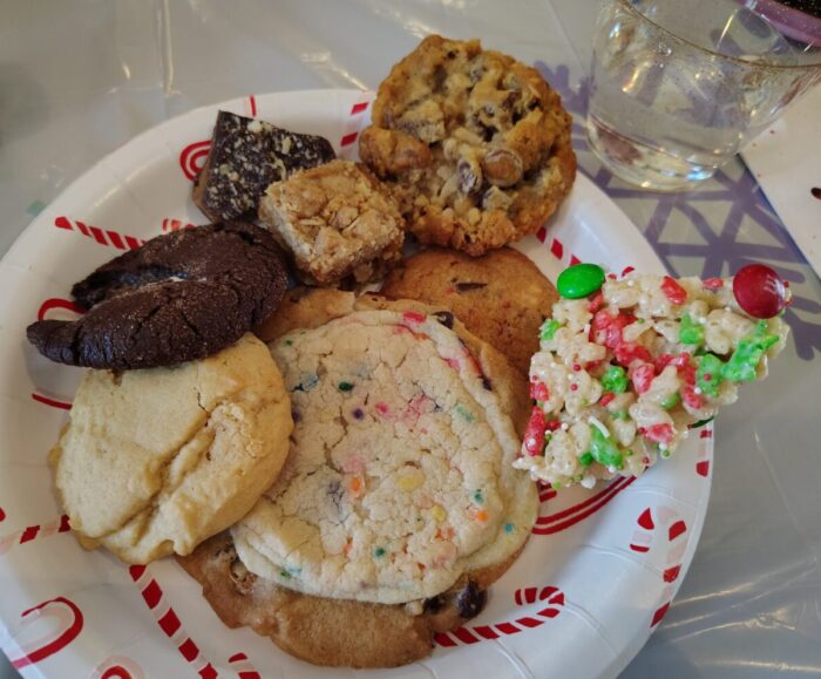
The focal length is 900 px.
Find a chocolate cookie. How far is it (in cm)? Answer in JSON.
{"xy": [170, 299], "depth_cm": 22.3}
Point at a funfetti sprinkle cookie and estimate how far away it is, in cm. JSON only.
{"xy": [389, 460], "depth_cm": 23.8}
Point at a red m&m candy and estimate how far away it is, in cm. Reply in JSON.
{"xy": [759, 291], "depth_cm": 19.3}
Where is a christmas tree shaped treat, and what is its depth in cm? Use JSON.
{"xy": [643, 365], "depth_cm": 20.9}
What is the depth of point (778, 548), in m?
0.281
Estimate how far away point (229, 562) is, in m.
0.232
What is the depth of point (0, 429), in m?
0.234
